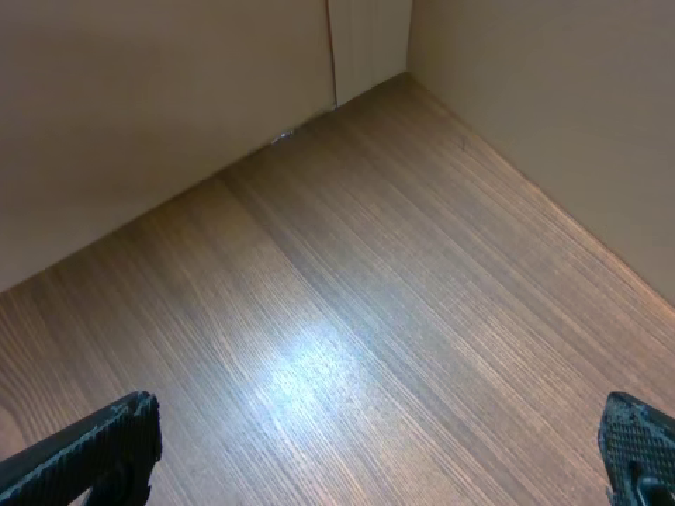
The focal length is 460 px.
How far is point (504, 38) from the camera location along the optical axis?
43.2 centimetres

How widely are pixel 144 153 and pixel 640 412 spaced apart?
487 millimetres

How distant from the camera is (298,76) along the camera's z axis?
1.717ft

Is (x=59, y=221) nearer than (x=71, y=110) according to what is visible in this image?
No

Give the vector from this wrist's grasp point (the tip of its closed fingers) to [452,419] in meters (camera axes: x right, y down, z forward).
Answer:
(0.094, 0.115, 0.304)

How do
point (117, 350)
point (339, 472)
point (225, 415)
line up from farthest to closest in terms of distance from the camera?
point (117, 350) > point (225, 415) > point (339, 472)

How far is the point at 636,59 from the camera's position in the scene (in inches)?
12.91

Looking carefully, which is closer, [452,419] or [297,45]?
[452,419]

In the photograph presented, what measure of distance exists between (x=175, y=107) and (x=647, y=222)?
0.467 meters

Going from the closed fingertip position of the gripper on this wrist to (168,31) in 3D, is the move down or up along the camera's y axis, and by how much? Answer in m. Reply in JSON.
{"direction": "up", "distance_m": 0.222}

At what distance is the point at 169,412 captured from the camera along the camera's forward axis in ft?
1.391

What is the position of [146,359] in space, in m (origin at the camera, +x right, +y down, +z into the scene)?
(-0.179, 0.101, 0.450)

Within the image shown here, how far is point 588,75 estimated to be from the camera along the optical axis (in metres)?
0.371

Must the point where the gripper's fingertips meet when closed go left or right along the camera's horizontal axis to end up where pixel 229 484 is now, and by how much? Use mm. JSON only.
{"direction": "left", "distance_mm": 98}

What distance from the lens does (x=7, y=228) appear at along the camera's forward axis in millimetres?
448

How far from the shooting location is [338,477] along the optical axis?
1.264 feet

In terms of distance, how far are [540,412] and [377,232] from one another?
0.792 feet

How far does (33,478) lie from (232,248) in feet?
1.453

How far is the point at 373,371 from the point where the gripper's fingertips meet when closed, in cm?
34.1

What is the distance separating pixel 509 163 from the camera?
531mm

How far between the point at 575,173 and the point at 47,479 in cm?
49.0

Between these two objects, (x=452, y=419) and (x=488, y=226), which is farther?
(x=488, y=226)

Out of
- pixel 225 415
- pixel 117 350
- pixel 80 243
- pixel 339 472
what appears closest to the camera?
pixel 339 472

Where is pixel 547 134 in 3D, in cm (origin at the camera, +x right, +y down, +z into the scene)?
(21.8, -12.3, 45.3)

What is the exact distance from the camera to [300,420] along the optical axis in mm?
410

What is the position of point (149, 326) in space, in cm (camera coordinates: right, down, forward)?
(-18.2, 7.2, 46.6)

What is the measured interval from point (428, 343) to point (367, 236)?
0.440 feet
